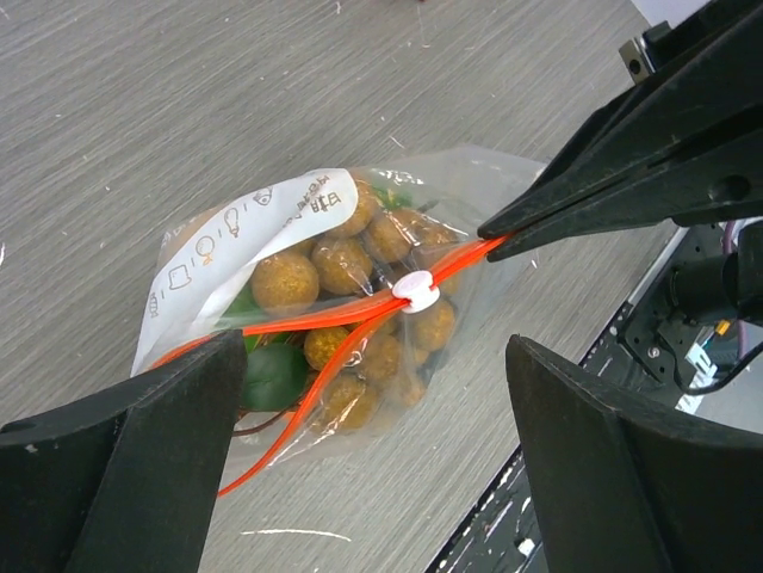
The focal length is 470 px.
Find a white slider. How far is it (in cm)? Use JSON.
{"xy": [414, 289], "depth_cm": 16.8}
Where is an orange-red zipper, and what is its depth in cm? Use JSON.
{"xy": [357, 314], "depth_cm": 16.6}
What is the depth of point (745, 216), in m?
0.164
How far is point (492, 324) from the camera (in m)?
0.418
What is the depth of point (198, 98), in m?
0.370
